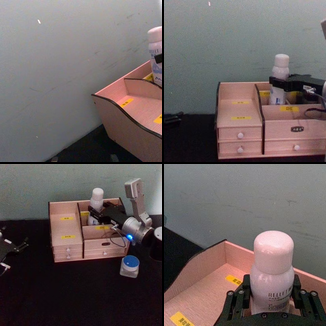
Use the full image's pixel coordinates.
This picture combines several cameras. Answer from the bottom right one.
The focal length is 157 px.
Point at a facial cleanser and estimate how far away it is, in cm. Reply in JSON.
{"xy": [272, 254], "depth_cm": 11.8}
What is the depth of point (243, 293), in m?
0.136
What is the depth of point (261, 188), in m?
0.330
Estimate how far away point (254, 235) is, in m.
0.389
